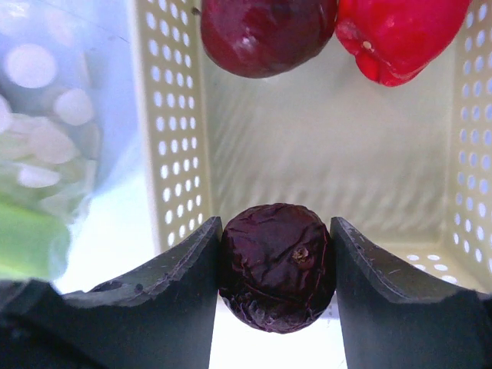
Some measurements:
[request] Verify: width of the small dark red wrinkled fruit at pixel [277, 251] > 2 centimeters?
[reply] Yes.
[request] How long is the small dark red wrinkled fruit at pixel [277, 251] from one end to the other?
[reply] I'd say 4.6 centimeters.
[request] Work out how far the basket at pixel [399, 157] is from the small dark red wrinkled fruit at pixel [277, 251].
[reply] About 17.6 centimeters, straight-line.
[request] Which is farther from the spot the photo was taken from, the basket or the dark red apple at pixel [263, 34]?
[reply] The more distant is the basket.
